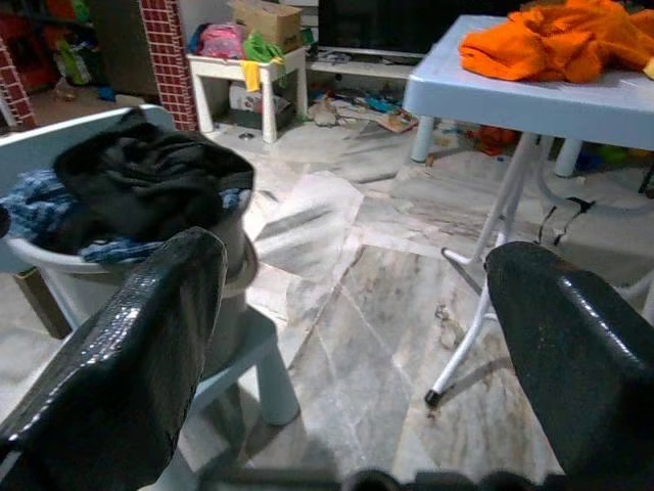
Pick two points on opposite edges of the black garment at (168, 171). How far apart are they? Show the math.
Actual span ≈ 23.6 cm
Opposite edges: (65, 186), (244, 160)
Apparent span = √((244 − 65)² + (186 − 160)²) = 181 px
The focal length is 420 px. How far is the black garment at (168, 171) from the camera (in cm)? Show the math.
Depth = focal length × actual span / apparent span = 420 × 23.6 / 181 = 54.8 cm
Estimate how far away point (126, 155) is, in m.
0.549
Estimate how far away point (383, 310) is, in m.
1.229
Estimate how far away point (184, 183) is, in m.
0.470
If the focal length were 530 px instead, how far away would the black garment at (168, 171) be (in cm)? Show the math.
Depth = focal length × actual span / apparent span = 530 × 23.6 / 181 = 69.1 cm
